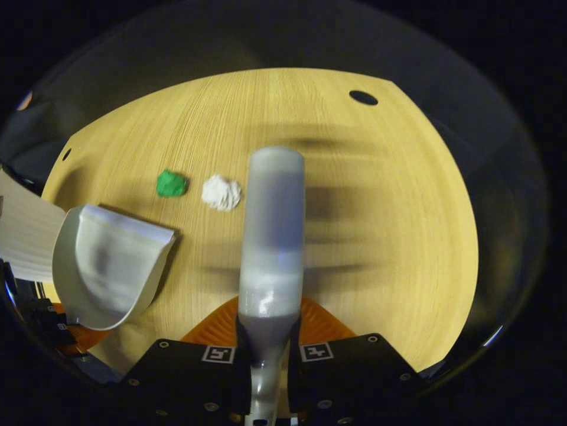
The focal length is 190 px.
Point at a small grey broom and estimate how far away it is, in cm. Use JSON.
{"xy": [273, 225], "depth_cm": 9.6}
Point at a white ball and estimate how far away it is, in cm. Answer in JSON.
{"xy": [221, 192], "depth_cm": 17.3}
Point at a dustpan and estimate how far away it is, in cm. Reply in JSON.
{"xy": [109, 266], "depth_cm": 19.4}
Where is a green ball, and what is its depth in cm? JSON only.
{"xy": [171, 183], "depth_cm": 18.7}
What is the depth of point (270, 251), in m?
0.096
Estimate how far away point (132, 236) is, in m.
0.196
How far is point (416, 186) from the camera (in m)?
0.164
